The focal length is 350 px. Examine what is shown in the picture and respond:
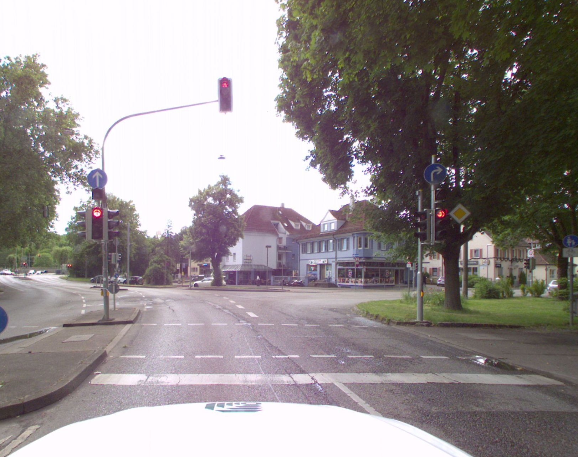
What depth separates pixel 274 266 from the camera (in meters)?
58.5

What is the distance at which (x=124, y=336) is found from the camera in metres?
7.31

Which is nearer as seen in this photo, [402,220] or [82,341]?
[82,341]

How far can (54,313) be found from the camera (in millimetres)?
11953

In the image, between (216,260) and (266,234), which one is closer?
(216,260)

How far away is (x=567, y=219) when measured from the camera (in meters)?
26.8

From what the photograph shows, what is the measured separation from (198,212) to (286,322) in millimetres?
26338

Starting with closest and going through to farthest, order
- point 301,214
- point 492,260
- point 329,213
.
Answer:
point 329,213 < point 492,260 < point 301,214

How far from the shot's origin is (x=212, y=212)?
33.1 meters

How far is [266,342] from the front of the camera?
7.38 m

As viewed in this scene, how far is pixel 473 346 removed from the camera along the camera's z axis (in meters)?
7.80

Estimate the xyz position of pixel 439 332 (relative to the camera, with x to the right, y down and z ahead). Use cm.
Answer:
(387, 274, 972)

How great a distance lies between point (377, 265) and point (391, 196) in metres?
29.5

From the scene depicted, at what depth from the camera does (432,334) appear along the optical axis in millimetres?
9159

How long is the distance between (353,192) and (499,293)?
17.7 m

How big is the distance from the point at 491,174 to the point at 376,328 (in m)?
5.63

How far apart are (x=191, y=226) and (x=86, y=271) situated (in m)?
52.2

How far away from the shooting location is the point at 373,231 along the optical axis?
52.5 feet

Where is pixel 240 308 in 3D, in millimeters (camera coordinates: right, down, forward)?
(-2184, 3417, 14614)

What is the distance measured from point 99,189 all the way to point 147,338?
456 cm

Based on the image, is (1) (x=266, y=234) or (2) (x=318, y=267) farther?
(1) (x=266, y=234)

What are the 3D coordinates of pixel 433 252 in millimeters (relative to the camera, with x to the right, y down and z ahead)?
(5330, 991, 14378)

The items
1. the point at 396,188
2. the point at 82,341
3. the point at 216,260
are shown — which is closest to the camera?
the point at 82,341
